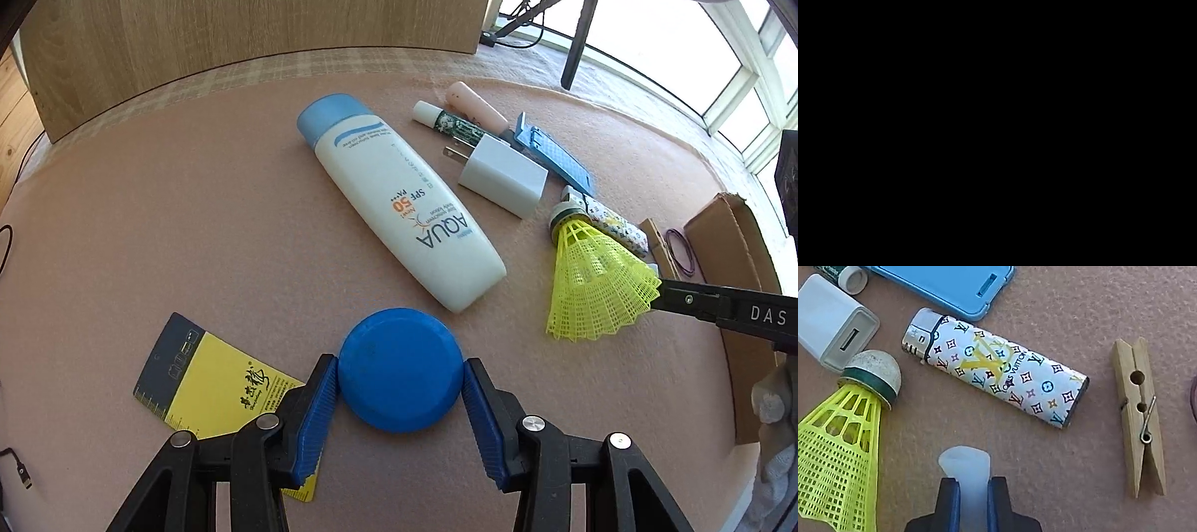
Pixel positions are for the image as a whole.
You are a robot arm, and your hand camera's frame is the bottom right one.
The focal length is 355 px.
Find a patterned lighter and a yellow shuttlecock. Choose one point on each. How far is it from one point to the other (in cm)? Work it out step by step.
Patterned lighter: pixel (995, 375), depth ≈ 13.7 cm
Yellow shuttlecock: pixel (833, 452), depth ≈ 11.9 cm
Gap in the image plane ≈ 6.5 cm
Depth gap = 13.7 - 11.9 = 1.8 cm
Total distance = √(gap in the image plane² + depth gap²) = √(6.5² + 1.8²) = 6.7 cm
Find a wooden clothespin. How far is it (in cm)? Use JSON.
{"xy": [1138, 415], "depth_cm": 11.5}
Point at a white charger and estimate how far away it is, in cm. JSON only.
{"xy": [829, 324], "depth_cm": 15.6}
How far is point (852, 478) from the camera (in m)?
0.12
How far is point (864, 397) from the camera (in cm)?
13.9
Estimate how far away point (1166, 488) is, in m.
0.12
